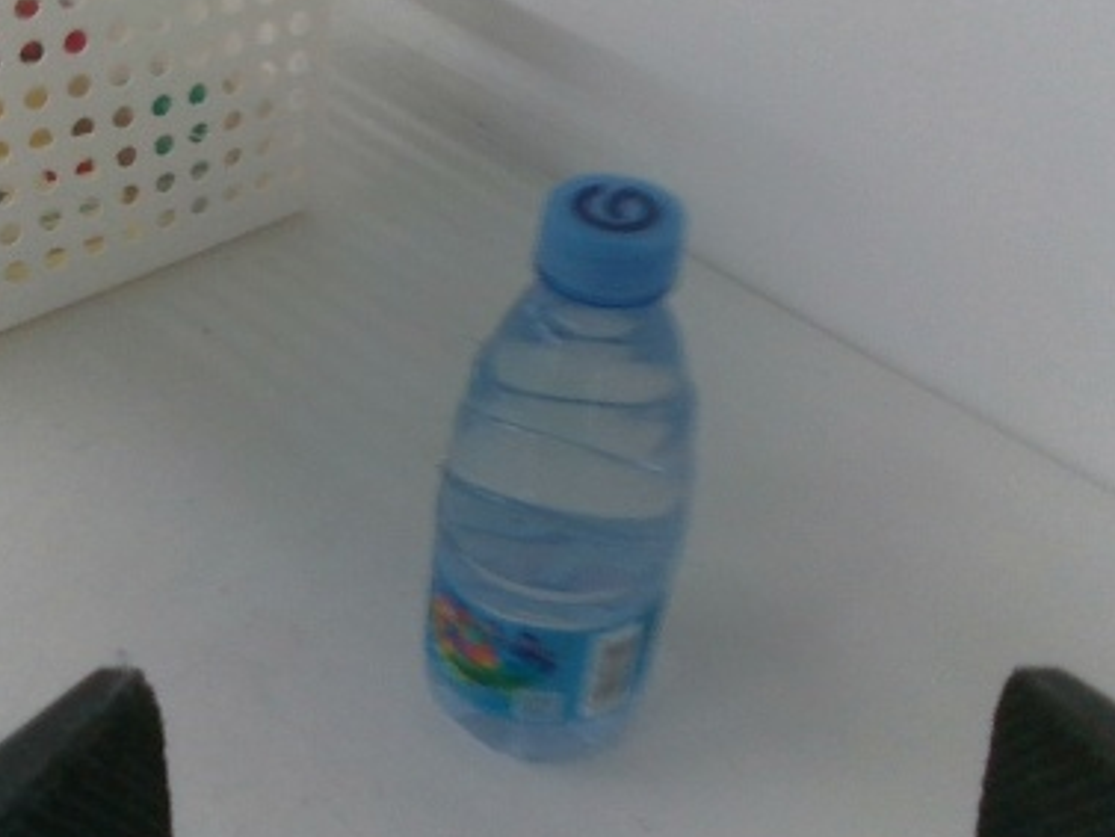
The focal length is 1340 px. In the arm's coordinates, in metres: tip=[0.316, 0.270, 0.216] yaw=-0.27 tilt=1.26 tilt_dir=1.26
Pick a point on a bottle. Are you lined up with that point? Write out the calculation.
Bottle: pixel (560, 516)
Going straight down, the gripper lands: below the image
Error right in the image ≈ 0.018 m
Error up in the image ≈ 0.155 m
Image right, in the arm's axes = (cos(yaw), sin(yaw)) = (cos(-0.27), sin(-0.27)) = (0.964, -0.267)
Image up, in the arm's axes = (-sin(yaw), cos(yaw)) = (0.267, 0.964)
Move = error right × image right + error up × image up = 0.018 × (0.964, -0.267) + 0.155 × (0.267, 0.964) = (0.059, 0.145) m
New position = tip + move = (0.316, 0.270) + (0.059, 0.145) = (0.375, 0.415) m
Distance to move = √(0.059² + 0.145²) = 0.157 m
Lined up (within 0.02 m)? 0.157 ≥ 0.02, so no
